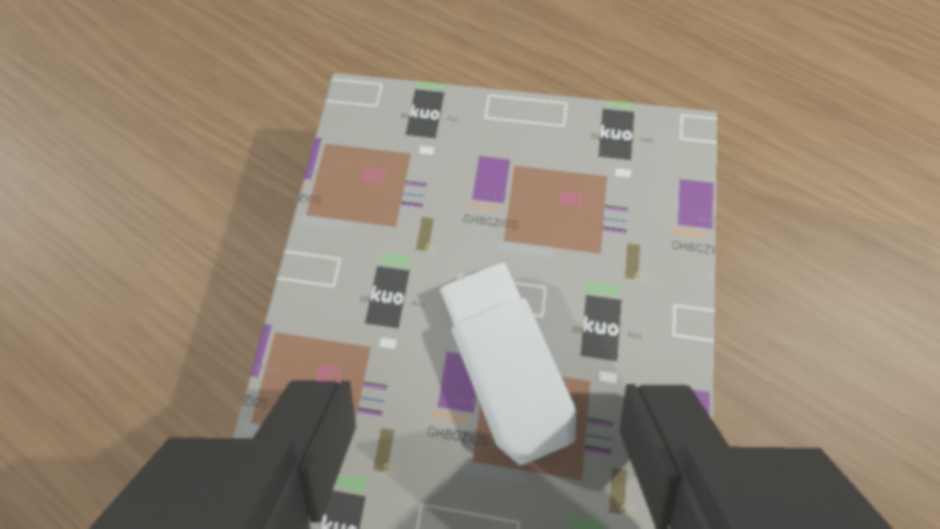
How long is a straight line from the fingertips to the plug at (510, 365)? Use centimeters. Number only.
1.1

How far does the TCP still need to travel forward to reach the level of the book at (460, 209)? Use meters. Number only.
0.040

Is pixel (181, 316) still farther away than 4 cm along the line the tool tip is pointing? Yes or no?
yes

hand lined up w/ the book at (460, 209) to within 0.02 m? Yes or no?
no

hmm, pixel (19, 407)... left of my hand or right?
left

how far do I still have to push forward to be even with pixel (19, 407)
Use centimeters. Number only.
3.5

